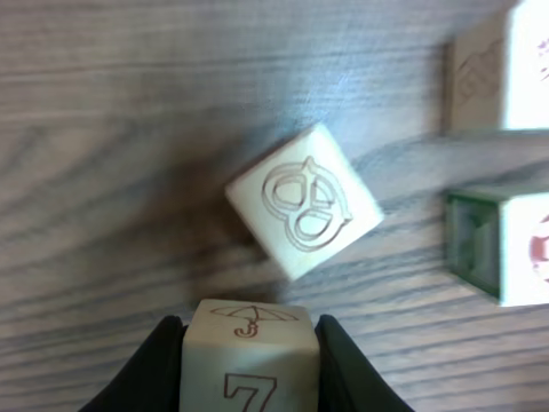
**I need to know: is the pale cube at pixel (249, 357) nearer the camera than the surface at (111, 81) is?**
Yep

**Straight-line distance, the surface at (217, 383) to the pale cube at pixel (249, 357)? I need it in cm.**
0.9

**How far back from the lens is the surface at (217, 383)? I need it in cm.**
7.7

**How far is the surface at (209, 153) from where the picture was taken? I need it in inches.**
4.8

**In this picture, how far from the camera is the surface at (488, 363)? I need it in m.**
0.139

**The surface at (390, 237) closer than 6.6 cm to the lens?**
Nope

